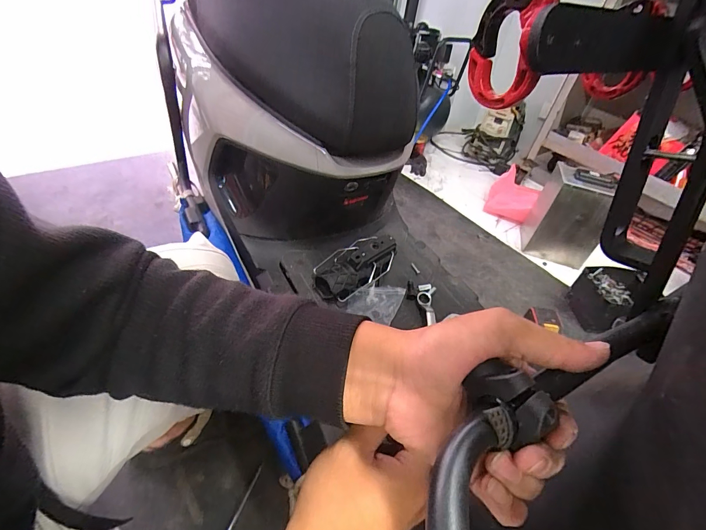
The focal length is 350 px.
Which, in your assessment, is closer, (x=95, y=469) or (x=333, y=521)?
(x=333, y=521)

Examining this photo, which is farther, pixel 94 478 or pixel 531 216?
pixel 531 216

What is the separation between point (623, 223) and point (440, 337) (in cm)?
21.0

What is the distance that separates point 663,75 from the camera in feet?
0.789

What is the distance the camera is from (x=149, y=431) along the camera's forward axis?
436 millimetres

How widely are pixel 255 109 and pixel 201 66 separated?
0.191 meters

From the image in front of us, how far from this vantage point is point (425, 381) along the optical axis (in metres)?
0.211

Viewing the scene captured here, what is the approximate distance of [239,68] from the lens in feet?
1.729

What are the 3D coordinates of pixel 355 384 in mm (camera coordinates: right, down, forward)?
(1, 79, 232)

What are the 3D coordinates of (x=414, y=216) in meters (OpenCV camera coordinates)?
(0.259, -0.205, 1.482)

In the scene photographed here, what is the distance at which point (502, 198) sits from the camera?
1.580m

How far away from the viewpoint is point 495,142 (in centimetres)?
188.5

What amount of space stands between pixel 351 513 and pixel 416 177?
1688 millimetres

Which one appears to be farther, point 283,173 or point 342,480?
point 283,173

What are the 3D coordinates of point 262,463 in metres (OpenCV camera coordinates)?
(-0.185, 0.407, 0.724)

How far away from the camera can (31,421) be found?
352 mm

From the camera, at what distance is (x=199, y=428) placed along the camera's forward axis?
0.683m

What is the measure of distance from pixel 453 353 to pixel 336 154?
406mm

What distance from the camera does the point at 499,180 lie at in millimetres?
1715

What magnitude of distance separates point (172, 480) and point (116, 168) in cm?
122.6

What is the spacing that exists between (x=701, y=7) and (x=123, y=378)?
46.9cm

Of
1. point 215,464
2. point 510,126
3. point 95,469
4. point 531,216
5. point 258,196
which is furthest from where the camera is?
point 510,126

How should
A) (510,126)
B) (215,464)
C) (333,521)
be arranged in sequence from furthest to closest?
(510,126) → (215,464) → (333,521)
